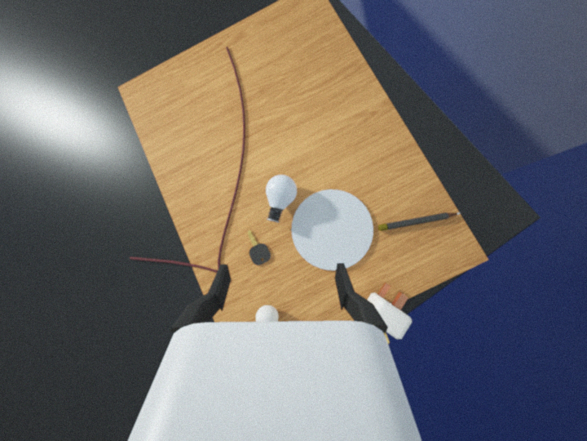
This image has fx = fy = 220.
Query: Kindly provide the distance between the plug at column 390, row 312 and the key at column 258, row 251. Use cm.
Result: 16.1cm
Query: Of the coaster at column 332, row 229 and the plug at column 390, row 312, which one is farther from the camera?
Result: the coaster
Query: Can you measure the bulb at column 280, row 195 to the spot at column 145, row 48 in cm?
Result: 31.9cm
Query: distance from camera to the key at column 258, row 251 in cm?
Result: 27.8cm
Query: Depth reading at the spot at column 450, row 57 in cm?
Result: 50.8cm
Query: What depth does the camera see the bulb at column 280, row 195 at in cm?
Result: 25.1cm
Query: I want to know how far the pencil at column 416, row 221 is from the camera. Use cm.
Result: 26.1cm
